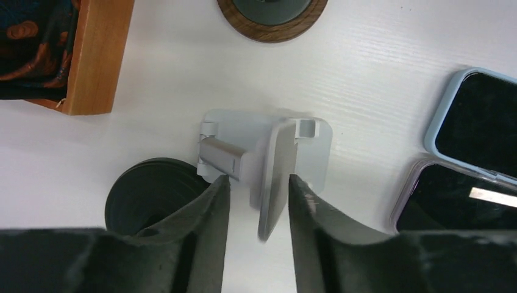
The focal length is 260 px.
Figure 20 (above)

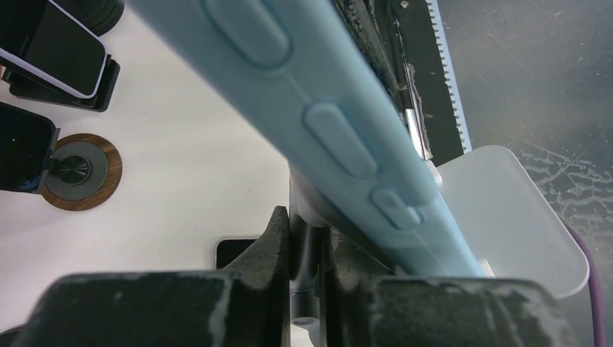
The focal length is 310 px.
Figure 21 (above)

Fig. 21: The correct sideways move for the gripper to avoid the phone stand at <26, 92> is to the right.
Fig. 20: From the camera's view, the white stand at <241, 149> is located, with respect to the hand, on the left.
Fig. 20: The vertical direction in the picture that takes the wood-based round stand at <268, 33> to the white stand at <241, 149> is down.
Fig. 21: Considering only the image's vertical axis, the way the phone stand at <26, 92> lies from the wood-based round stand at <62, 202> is up.
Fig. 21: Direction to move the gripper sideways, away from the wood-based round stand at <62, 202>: right.
